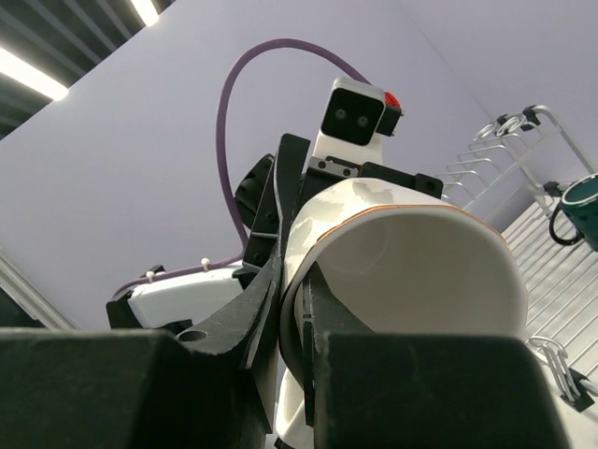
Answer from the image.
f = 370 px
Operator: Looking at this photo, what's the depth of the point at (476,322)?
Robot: From where the picture was taken, the point at (476,322) is about 5.6 in away.
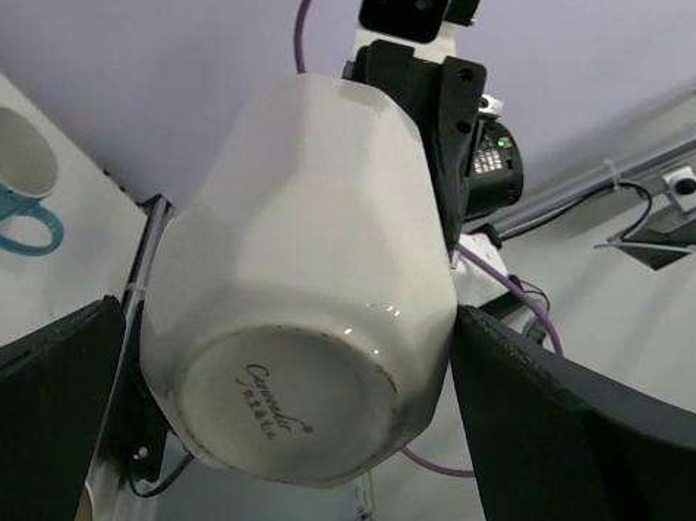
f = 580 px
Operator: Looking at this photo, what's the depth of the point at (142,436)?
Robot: From where the picture was taken, the point at (142,436) is about 21.1 in away.
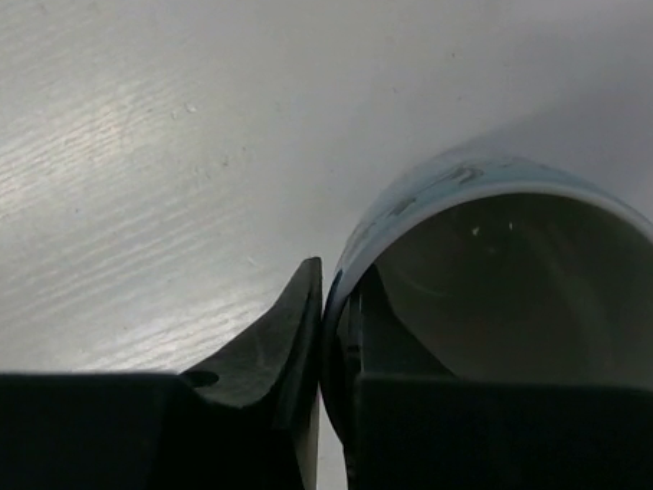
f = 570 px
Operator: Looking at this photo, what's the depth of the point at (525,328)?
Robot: From where the picture was taken, the point at (525,328) is about 7.3 in away.
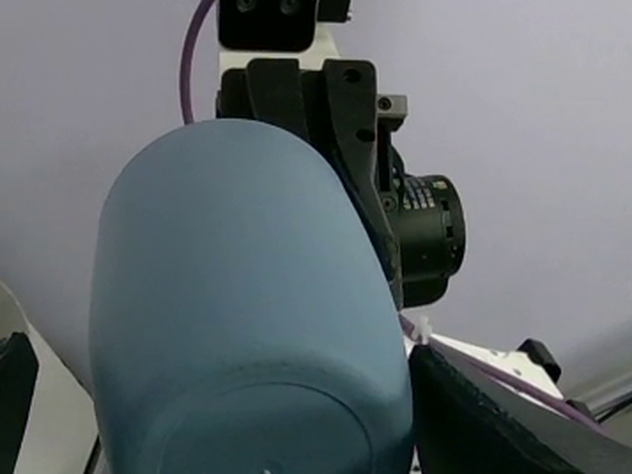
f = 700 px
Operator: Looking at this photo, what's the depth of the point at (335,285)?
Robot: From where the picture was taken, the point at (335,285) is about 4.9 in away.
